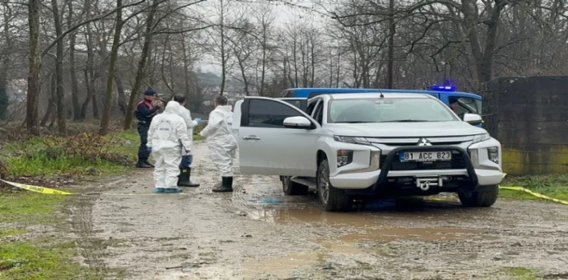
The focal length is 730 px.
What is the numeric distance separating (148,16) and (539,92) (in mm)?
17763

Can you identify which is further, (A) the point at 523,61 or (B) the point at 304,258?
(A) the point at 523,61

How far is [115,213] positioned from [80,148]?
7081 millimetres

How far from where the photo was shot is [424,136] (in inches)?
342

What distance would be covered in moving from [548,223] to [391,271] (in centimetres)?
321

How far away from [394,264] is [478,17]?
60.3 ft

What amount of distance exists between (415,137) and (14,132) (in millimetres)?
17049

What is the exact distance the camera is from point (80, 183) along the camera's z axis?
13219 millimetres

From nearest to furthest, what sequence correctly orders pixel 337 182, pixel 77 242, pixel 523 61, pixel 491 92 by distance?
pixel 77 242 → pixel 337 182 → pixel 491 92 → pixel 523 61

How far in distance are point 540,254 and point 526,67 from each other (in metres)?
23.0

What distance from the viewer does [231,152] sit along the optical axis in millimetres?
12016

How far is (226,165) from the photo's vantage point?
11.9 meters

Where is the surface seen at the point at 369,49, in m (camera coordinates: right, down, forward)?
(3.63, -3.85, 31.17)

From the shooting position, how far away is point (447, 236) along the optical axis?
23.4ft

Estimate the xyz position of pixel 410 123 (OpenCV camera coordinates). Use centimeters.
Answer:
(162, -21, 941)

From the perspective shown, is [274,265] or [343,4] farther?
[343,4]

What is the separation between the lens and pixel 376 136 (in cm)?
868

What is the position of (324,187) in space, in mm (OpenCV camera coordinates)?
(520, 620, 9477)

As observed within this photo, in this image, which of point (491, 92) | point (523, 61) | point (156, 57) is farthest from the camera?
point (156, 57)

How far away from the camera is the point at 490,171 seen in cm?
891

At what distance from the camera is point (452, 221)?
8266 mm

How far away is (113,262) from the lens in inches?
232
